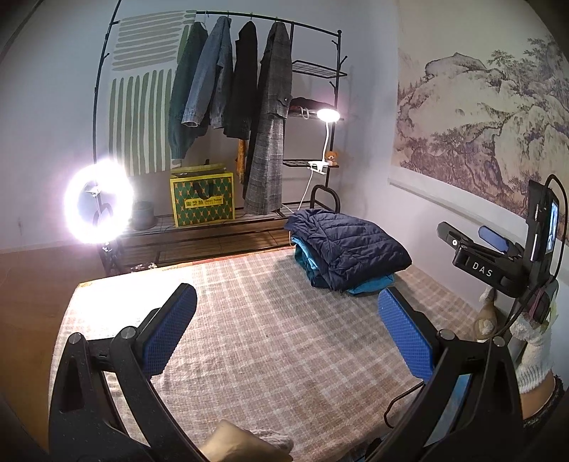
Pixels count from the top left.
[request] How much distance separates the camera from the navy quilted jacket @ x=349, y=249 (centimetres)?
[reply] ~58.6 centimetres.
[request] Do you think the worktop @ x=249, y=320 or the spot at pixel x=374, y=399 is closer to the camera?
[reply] The spot at pixel x=374, y=399.
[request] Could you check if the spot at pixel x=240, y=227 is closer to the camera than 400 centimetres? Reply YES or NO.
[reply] YES.
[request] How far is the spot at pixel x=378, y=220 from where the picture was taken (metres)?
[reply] ~1.523 metres.
